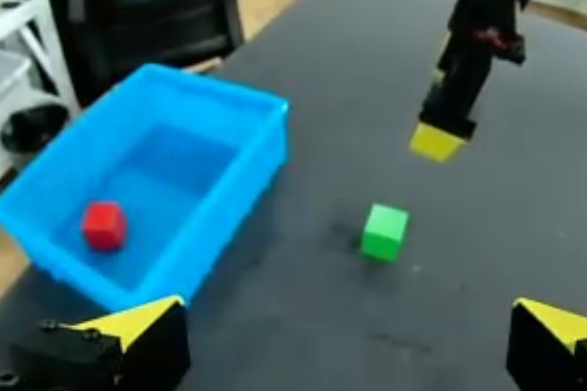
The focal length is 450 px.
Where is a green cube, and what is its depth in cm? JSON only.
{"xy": [383, 237], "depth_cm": 34.1}
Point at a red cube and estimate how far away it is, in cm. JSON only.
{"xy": [106, 225], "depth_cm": 31.6}
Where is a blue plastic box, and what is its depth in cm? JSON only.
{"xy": [176, 146], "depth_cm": 43.5}
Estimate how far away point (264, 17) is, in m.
2.238
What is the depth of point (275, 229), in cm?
37.2
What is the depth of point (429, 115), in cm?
21.5
